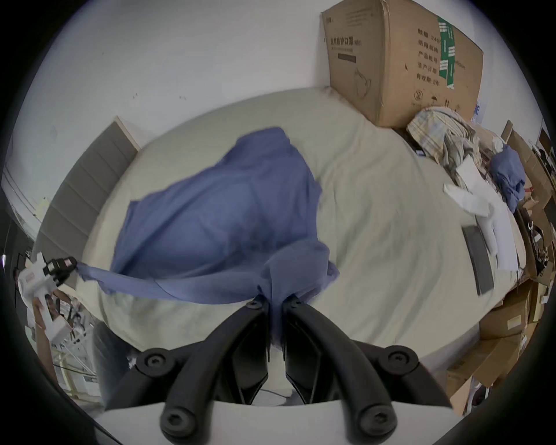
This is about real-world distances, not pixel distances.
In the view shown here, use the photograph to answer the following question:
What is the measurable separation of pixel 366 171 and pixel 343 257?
209mm

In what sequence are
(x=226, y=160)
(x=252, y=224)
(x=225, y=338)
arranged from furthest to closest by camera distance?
1. (x=226, y=160)
2. (x=252, y=224)
3. (x=225, y=338)

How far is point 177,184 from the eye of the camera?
432 mm

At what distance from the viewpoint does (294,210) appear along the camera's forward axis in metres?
0.292

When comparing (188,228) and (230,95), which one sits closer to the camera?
(188,228)

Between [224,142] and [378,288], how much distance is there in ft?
1.917

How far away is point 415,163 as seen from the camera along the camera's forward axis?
31.1 cm

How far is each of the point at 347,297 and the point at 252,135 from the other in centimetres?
47.7

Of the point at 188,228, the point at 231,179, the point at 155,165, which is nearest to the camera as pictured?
the point at 188,228

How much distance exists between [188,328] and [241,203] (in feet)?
0.853

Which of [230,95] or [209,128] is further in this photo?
[230,95]

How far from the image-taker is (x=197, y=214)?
13.41 inches

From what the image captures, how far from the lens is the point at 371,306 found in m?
0.196

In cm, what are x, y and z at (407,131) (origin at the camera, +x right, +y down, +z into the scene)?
(43.2, -30.4, 38.0)

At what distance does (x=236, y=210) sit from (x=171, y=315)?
0.812 feet

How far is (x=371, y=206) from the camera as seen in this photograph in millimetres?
277

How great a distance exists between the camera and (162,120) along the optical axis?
83.0 centimetres

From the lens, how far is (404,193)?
276 mm

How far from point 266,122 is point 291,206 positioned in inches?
16.04

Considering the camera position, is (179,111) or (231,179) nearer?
(231,179)

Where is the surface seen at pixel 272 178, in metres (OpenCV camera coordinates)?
(-0.012, -0.094, 0.342)

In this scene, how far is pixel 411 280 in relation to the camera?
0.196 metres

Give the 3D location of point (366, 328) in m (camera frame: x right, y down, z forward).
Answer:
(0.126, 0.151, 0.182)
